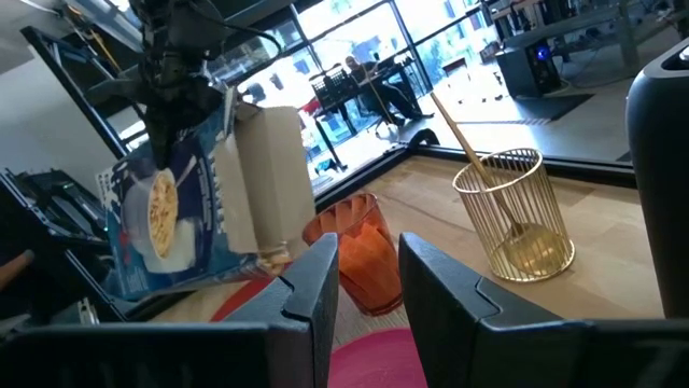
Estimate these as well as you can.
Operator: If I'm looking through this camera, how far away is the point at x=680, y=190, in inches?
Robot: about 6.7 inches
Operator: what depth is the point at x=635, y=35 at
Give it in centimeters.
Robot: about 275.6 centimeters
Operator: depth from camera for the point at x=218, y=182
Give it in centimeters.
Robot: about 38.2 centimeters
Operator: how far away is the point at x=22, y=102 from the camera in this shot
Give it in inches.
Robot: about 96.1 inches
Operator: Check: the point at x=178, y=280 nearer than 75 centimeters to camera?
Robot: yes
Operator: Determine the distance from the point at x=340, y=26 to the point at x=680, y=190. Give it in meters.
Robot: about 3.840 meters
